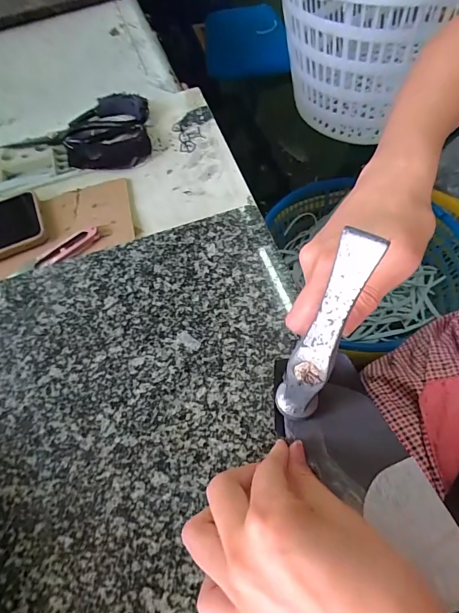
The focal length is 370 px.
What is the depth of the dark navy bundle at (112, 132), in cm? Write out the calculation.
Edges: (62, 141), (150, 141)
True size ≈ 11.1 cm
Size in pixels = 150 - 62 = 88 px
Distance from the camera = focal length · true size / size in pixels = 370 · 11.1 / 88 = 46.7 cm
